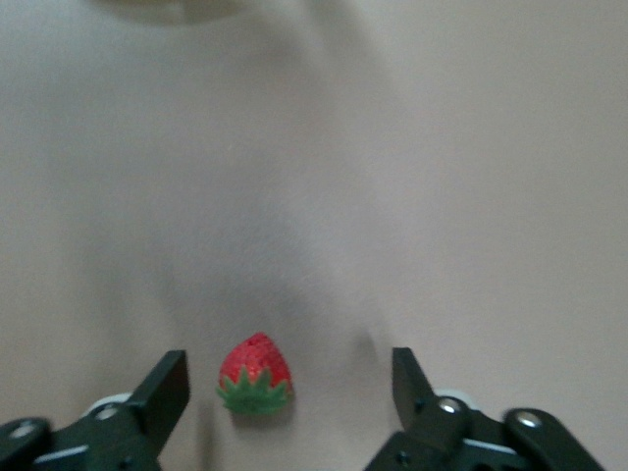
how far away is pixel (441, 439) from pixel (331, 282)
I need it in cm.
11.0 cm

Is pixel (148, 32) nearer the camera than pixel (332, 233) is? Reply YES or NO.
NO

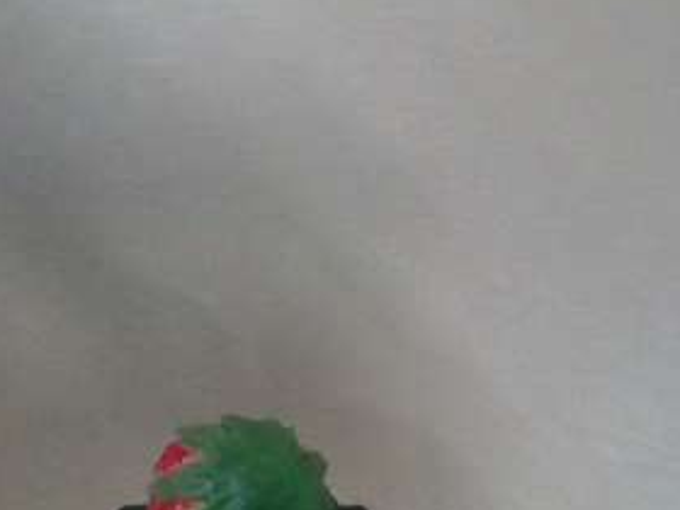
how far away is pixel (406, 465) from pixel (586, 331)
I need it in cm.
4.8 cm

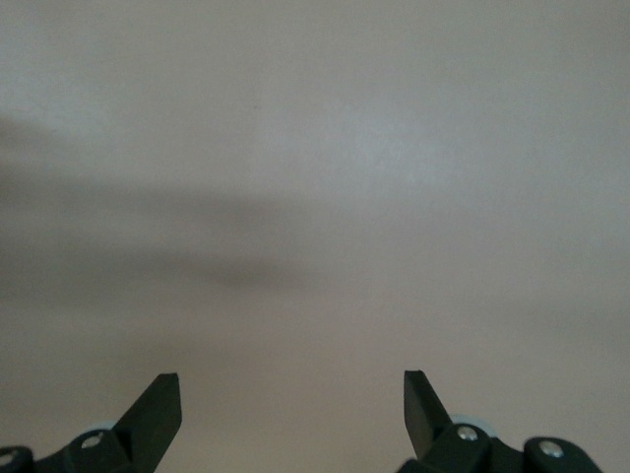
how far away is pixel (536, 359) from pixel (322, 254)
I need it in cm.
33.3 cm

